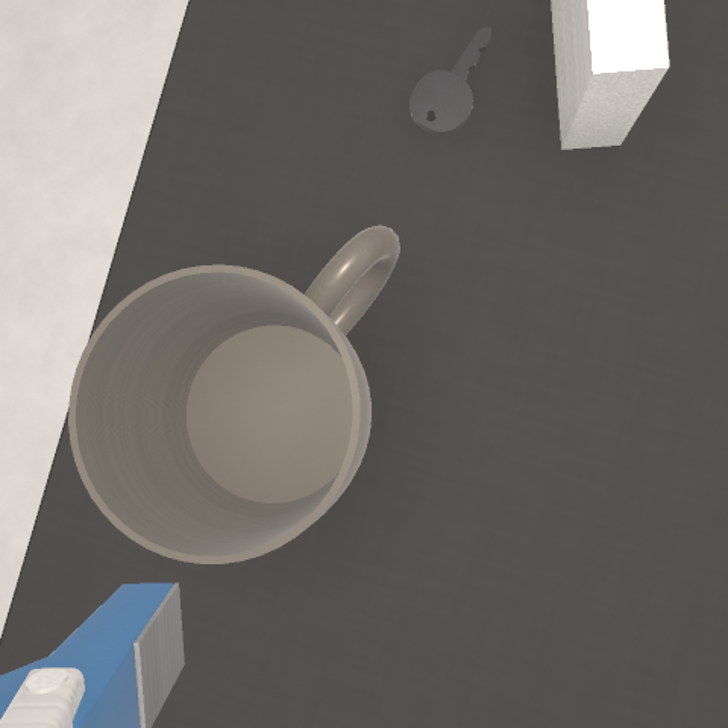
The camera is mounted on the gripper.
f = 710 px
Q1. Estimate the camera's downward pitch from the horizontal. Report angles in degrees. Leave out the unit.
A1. 82

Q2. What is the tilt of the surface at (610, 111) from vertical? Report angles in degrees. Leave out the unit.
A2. 0

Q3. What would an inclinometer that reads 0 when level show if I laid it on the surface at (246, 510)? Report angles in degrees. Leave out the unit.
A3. 79

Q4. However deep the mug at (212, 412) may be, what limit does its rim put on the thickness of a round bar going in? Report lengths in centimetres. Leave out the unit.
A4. 7.8

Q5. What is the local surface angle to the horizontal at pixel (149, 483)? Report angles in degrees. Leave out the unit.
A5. 86

